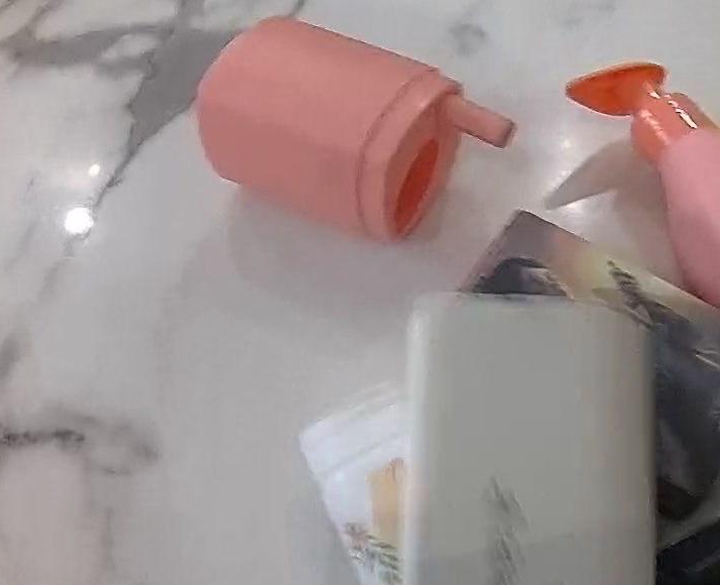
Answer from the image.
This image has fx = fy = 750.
1. Using depth, how far is pixel (146,113) from pixel (464,299) in inches? Answer in JSON.
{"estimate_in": 7.8}
2. Compared with pixel (48,316), is pixel (410,578) closer to the camera? Answer in JSON.
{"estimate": true}
3. Q: distance between pixel (410,578) and pixel (622,164) in inches? Answer in JSON.
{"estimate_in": 7.1}
4. Let me check the distance from pixel (357,30) to pixel (520,235). Use inches. Answer in JSON.
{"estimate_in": 5.7}
5. Is pixel (357,30) or pixel (520,235) the nearer one? Answer in JSON.
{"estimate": "pixel (520,235)"}
6. Guess how far pixel (464,299) is from the lens. Use inches. Answer in JSON.
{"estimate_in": 6.3}
7. Taking pixel (622,164) as the reference, how far behind it is pixel (146,113) in depth in inches? Answer in JSON.
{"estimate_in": 1.7}
